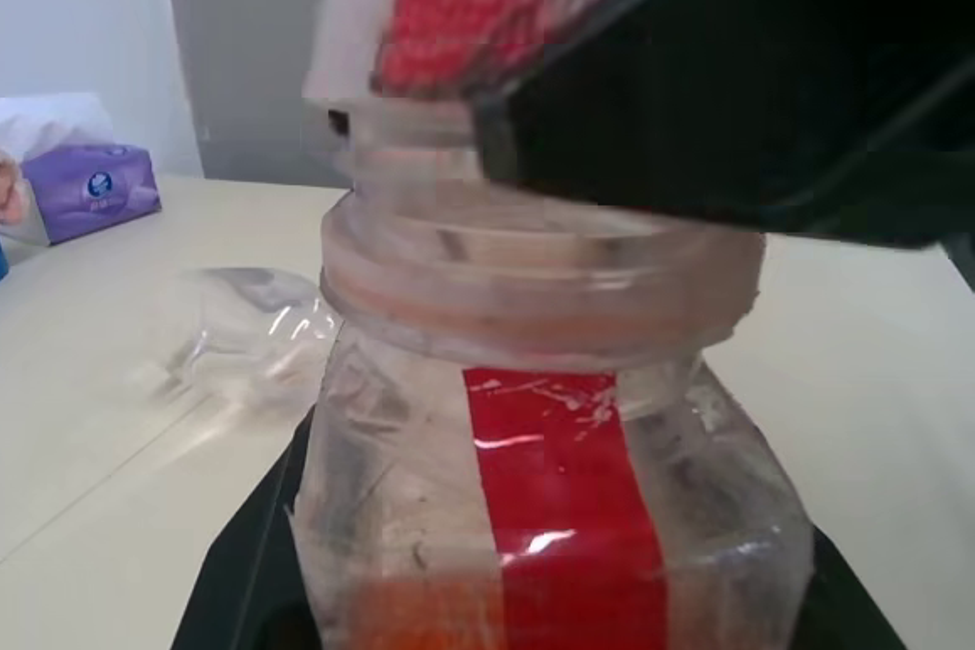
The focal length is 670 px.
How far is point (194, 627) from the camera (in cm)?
5.9
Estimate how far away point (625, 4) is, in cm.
5.7
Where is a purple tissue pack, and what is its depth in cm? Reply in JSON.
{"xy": [90, 189], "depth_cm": 62.1}
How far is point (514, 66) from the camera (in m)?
0.061
